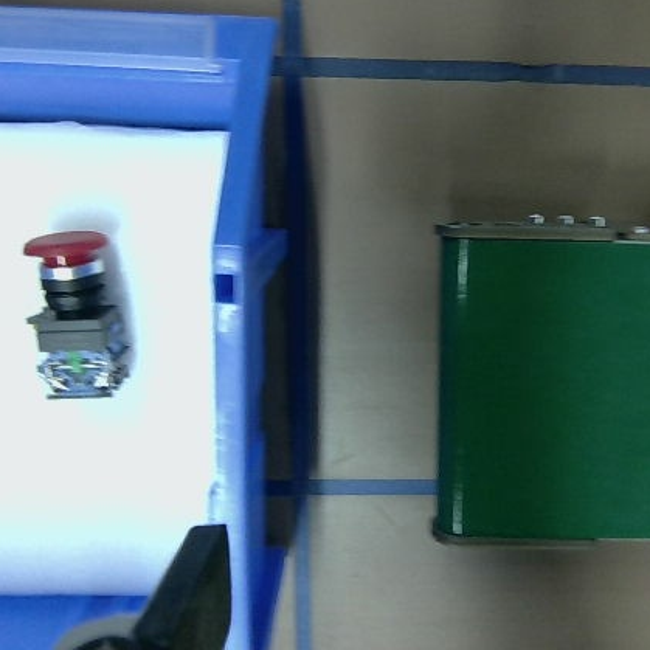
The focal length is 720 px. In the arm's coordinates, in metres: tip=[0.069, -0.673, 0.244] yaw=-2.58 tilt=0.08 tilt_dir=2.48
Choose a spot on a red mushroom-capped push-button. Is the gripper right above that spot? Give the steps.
Red mushroom-capped push-button: at (65, 247)
Spot straight below the gripper: (410, 304)
Offset right in the image ≈ -0.167 m
Offset up in the image ≈ 0.040 m
Image right, in the arm's axes = (cos(yaw), sin(yaw)) = (cos(-2.58), sin(-2.58)) = (-0.846, -0.533)
Image up, in the arm's axes = (-sin(yaw), cos(yaw)) = (0.533, -0.846)
Move = offset right · image right + offset up · image up = -0.167 · (-0.846, -0.533) + 0.040 · (0.533, -0.846) = (0.163, 0.055) m
New position = tip + move = (0.069, -0.673) + (0.163, 0.055) = (0.232, -0.618) m
Distance to move = √(0.163² + 0.055²) = 0.172 m
Lined up (within 0.02 m)? 0.172 ≥ 0.02, so no
